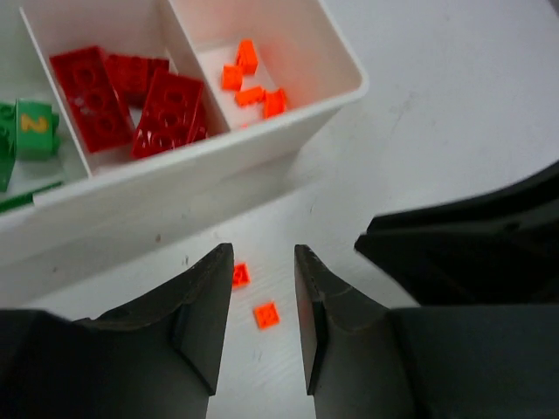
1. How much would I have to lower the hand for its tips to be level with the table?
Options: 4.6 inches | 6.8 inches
4.6 inches
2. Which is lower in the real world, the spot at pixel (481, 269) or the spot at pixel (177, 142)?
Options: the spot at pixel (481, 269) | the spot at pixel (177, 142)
the spot at pixel (177, 142)
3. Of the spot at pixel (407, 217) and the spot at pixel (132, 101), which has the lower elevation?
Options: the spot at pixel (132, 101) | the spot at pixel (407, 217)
the spot at pixel (132, 101)
